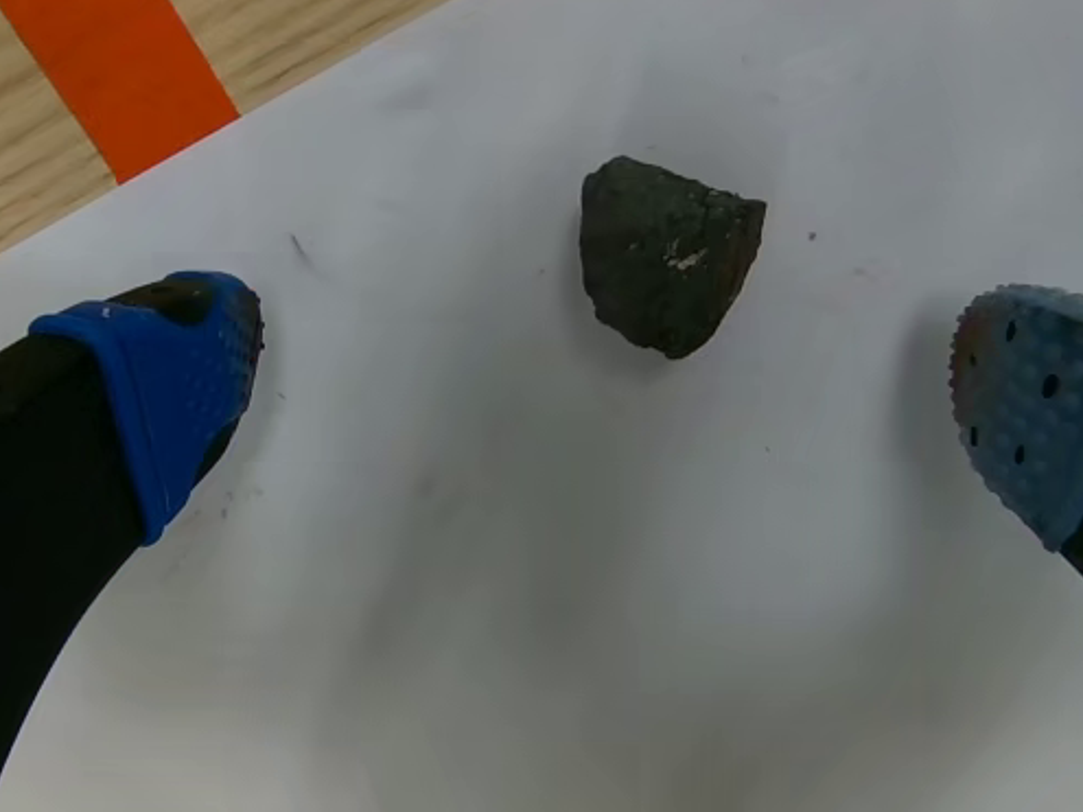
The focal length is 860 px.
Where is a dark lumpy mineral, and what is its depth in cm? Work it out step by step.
Location: (670, 252)
Edge pixels: (630, 340), (684, 178)
Size in the image = √((684 - 630)² + (340 - 178)²) = 171 px
Actual size ≈ 2.2 cm
Distance from the camera = focal length · actual size / size in the image = 860 · 2.2 / 171 = 11.1 cm
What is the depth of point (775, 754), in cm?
15.9
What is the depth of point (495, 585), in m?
0.143
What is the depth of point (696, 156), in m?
0.119
